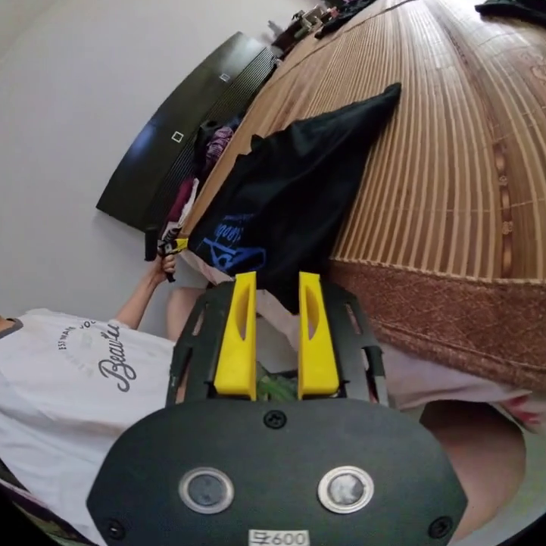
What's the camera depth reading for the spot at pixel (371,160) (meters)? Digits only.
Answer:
0.28
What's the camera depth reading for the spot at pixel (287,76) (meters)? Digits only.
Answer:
0.93
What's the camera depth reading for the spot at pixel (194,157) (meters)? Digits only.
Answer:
1.43
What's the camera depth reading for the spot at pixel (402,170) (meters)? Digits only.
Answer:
0.23
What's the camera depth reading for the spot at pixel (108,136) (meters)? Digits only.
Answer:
1.22
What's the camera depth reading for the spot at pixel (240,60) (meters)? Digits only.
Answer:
1.56
